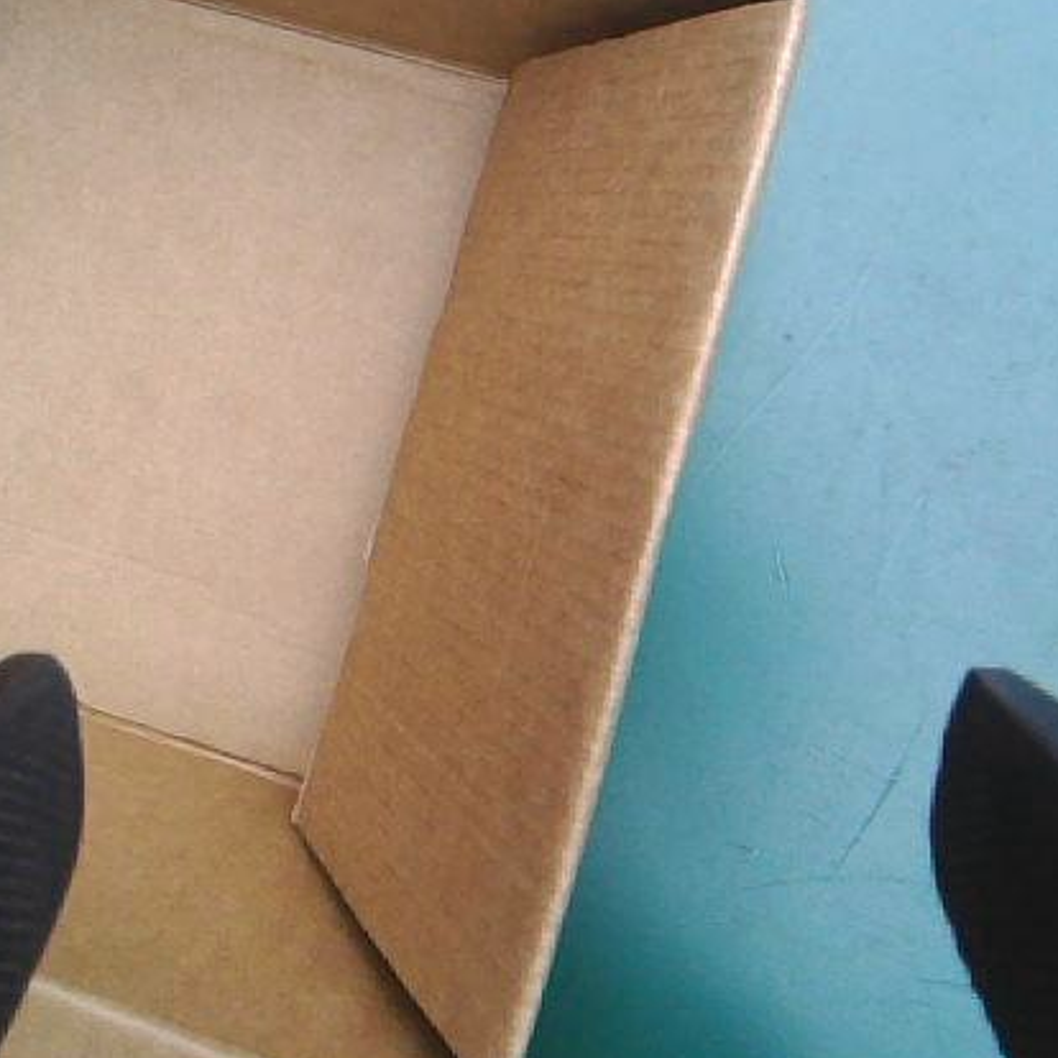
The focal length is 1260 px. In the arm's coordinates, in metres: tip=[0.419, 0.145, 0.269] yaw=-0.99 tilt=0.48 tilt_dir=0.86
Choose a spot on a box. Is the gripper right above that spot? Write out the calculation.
Box: at (241, 338)
Where the gripper would land: (570, 673)
Gap right in the image ~ -0.092 m
Gap up in the image ~ 0.070 m
Image right, in the arm's axes = (cos(yaw), sin(yaw)) = (cos(-0.99), sin(-0.99)) = (0.549, -0.836)
Image up, in the arm's axes = (-sin(yaw), cos(yaw)) = (0.836, 0.549)
Move = gap right * image right + gap up * image up = -0.092 * (0.549, -0.836) + 0.070 * (0.836, 0.549) = (0.008, 0.115) m
Target = tip + move = (0.419, 0.145) + (0.008, 0.115) = (0.427, 0.260) m
Distance to move = sqrt(0.008**2 + 0.115**2) = 0.115 m
Lined up (within 0.02 m)? 0.115 >= 0.02, so no
